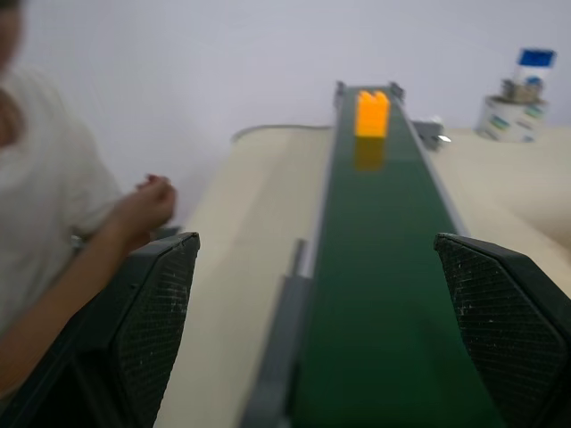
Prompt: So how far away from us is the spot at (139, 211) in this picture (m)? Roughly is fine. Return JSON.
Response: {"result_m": 0.53}

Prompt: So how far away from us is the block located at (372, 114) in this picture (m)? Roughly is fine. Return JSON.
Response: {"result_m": 0.36}

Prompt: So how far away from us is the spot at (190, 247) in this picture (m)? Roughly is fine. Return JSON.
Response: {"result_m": 0.10}

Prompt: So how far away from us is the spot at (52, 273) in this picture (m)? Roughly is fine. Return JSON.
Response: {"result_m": 0.51}

